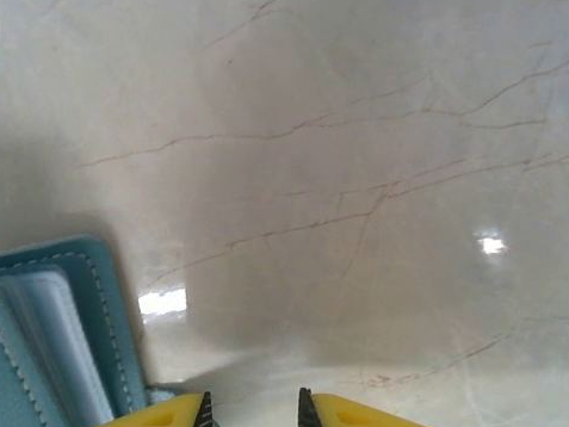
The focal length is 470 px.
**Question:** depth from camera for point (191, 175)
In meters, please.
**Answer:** 0.092 m

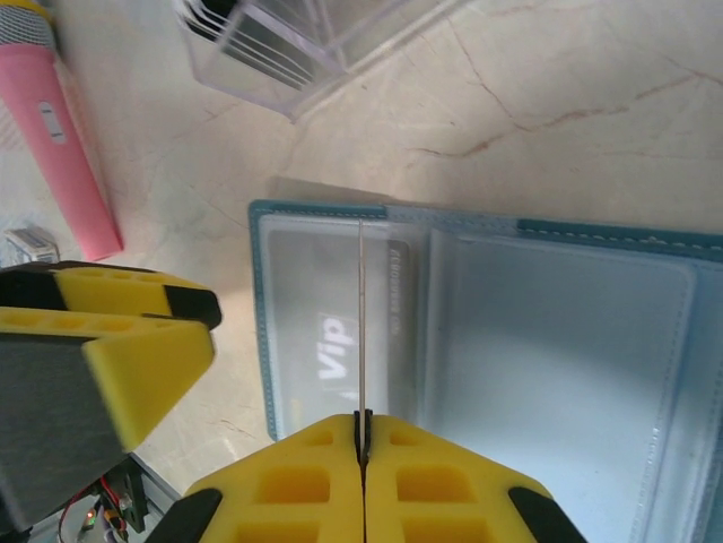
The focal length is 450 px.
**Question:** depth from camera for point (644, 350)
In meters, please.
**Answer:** 0.096 m

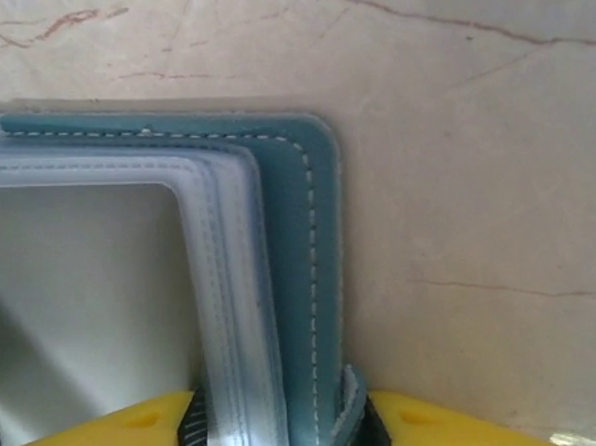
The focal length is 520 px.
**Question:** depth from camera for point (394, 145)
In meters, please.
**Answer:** 0.069 m

